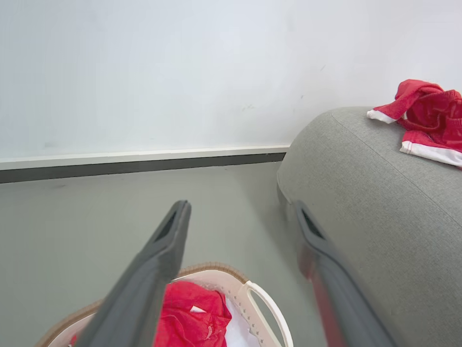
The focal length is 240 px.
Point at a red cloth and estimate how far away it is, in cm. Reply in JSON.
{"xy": [451, 136], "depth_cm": 39.9}
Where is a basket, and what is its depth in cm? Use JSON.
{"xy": [212, 275], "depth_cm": 38.9}
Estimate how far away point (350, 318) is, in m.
0.060
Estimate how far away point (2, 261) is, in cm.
43.9
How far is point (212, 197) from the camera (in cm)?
70.1
